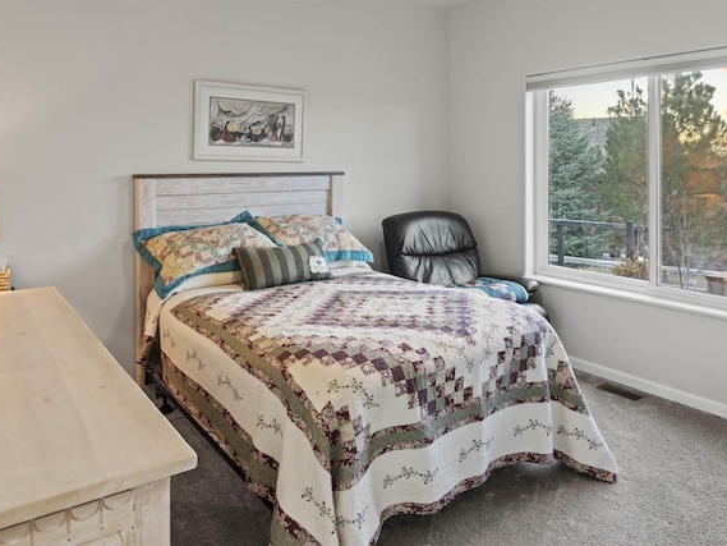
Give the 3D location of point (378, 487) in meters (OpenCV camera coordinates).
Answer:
(0.05, 0.73, 2.04)

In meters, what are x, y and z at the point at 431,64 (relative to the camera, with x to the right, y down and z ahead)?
(0.53, -1.64, 4.68)

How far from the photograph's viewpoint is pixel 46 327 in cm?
183

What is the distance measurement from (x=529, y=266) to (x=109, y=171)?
288 cm

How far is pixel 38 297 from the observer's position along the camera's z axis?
2.31 m

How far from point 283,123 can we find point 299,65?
413mm

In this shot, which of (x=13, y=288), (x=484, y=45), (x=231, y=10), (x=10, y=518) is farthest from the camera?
(x=484, y=45)

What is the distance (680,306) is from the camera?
3364mm

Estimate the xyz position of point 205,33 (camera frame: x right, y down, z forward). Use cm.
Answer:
(-95, -143, 359)

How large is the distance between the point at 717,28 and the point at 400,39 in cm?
216

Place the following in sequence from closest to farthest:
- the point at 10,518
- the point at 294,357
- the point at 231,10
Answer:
the point at 10,518
the point at 294,357
the point at 231,10

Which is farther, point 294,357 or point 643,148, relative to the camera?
point 643,148

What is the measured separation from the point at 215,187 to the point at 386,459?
226cm

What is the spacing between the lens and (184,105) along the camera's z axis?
11.7 feet

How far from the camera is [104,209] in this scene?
3.39 m

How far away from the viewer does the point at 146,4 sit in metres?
3.38

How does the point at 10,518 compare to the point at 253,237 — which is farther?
the point at 253,237

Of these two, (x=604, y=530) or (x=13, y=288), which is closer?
(x=604, y=530)

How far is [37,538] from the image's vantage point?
3.03 ft

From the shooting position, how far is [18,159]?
3.12 meters

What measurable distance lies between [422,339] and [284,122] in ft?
7.30

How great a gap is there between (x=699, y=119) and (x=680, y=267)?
2.78ft

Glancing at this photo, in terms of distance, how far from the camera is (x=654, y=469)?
261 centimetres
